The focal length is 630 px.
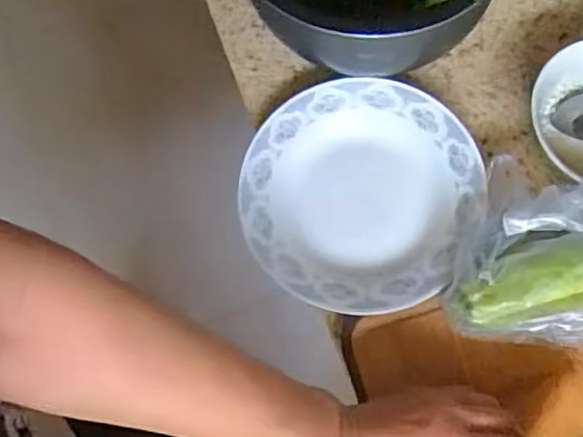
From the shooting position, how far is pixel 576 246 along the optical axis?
1.454ft

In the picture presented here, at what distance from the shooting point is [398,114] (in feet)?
1.722

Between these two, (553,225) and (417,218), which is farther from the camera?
(417,218)

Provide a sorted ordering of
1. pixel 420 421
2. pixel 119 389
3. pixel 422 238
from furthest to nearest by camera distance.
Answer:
1. pixel 422 238
2. pixel 420 421
3. pixel 119 389

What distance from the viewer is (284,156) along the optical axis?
0.528 m

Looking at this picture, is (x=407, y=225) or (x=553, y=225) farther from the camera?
(x=407, y=225)

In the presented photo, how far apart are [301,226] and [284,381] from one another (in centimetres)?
15.4

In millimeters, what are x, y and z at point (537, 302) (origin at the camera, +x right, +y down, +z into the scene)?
(176, 60, 435)

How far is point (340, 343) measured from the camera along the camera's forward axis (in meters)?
0.504

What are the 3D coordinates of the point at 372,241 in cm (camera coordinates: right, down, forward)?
(6.8, 1.9, 51.4)

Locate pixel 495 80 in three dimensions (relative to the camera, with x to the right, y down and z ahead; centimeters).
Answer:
(18.6, -12.5, 54.9)

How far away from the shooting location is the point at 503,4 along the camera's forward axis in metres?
0.566

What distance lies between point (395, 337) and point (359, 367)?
0.036 meters

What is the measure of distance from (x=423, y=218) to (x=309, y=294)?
0.114m

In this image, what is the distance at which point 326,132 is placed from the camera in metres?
0.533

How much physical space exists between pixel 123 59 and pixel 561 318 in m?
0.802

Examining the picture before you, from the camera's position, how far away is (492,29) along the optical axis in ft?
1.845

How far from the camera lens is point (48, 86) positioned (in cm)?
107.2

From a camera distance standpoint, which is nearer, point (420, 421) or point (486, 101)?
point (420, 421)

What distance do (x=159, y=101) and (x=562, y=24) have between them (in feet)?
2.104

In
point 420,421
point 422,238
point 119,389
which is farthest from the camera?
point 422,238

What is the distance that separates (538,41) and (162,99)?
618 mm

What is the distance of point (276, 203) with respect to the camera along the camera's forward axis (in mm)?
522
